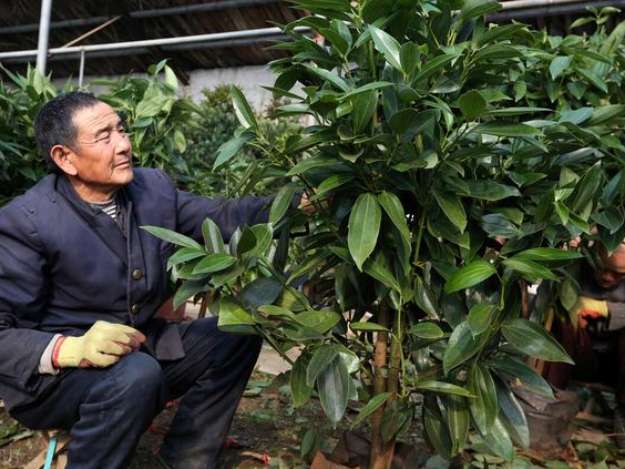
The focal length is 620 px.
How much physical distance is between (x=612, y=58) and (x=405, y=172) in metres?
1.01

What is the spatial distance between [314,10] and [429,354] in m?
0.83

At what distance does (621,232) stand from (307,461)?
3.64 ft

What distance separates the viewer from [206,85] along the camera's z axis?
6918 millimetres

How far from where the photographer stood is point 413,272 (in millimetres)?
1397

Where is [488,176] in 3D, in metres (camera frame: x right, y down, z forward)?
(0.42, -0.14, 1.47)

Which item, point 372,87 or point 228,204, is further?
point 228,204

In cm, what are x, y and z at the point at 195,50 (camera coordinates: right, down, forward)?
(-125, -196, 656)

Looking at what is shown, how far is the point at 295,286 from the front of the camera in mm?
1607

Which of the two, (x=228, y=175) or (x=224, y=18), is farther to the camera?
(x=224, y=18)

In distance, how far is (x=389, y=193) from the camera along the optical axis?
1.27 m

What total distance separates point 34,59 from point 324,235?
605 centimetres

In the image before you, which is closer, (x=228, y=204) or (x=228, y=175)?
(x=228, y=204)

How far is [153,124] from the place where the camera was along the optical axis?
2.56m

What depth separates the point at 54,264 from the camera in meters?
1.65

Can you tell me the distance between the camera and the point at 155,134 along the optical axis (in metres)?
2.57

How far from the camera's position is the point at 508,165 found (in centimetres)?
143

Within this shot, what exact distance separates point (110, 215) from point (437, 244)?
943mm

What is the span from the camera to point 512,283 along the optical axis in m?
1.26

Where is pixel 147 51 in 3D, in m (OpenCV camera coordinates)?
(-1.68, -1.86, 6.27)

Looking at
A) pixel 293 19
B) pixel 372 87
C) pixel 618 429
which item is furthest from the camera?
pixel 293 19

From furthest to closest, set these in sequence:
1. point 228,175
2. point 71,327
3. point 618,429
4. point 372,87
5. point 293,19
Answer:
1. point 293,19
2. point 228,175
3. point 618,429
4. point 71,327
5. point 372,87

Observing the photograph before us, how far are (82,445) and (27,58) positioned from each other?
567 centimetres
